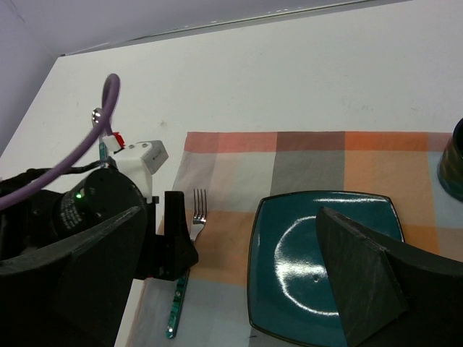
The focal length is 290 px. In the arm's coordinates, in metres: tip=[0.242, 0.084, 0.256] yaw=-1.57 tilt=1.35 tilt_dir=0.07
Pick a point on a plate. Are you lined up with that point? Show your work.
Plate: pixel (289, 253)
Going straight down, the gripper lands at: (295, 274)
Offset right in the image ≈ -0.005 m
Offset up in the image ≈ 0.027 m
Image right, in the arm's axes = (cos(yaw), sin(yaw)) = (cos(-1.57), sin(-1.57)) = (0.001, -1.000)
Image up, in the arm's axes = (-sin(yaw), cos(yaw)) = (1.000, 0.001)
Move = offset right * image right + offset up * image up = -0.005 * (0.001, -1.000) + 0.027 * (1.000, 0.001) = (0.027, 0.005) m
Goal = tip + move = (0.242, 0.084) + (0.027, 0.005) = (0.269, 0.089) m
Distance to move = sqrt(0.027^2 + 0.005^2) = 0.027 m
Lined up (within 0.02 m)? 0.027 >= 0.02, so no
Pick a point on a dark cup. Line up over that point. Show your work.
Dark cup: pixel (454, 168)
Going straight down, the gripper lands at: (295, 274)
Offset right in the image ≈ 0.189 m
Offset up in the image ≈ 0.097 m
Image right, in the arm's axes = (cos(yaw), sin(yaw)) = (cos(-1.57), sin(-1.57)) = (0.001, -1.000)
Image up, in the arm's axes = (-sin(yaw), cos(yaw)) = (1.000, 0.001)
Move = offset right * image right + offset up * image up = 0.189 * (0.001, -1.000) + 0.097 * (1.000, 0.001) = (0.097, -0.189) m
Goal = tip + move = (0.242, 0.084) + (0.097, -0.189) = (0.339, -0.105) m
Distance to move = sqrt(0.097^2 + (-0.189)^2) = 0.212 m
Lined up already (within 0.02 m)? 0.212 >= 0.02, so no
